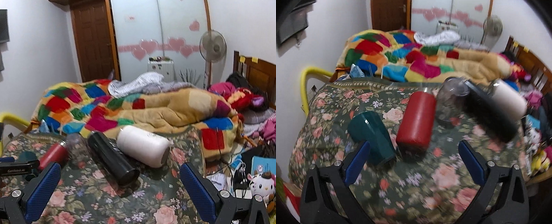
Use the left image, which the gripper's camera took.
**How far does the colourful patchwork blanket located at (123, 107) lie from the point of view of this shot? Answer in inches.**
Looking through the camera, the colourful patchwork blanket located at (123, 107) is about 34in away.

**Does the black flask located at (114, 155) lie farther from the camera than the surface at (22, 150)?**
No.

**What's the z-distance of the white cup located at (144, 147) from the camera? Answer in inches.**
The white cup located at (144, 147) lies at roughly 14in from the camera.

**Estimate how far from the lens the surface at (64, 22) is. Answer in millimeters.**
The surface at (64, 22) lies at roughly 2186mm from the camera.

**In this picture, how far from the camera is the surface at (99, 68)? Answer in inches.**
Relative to the camera, the surface at (99, 68) sits at a depth of 111in.

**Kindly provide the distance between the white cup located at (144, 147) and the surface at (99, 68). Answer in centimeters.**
The white cup located at (144, 147) and the surface at (99, 68) are 279cm apart.

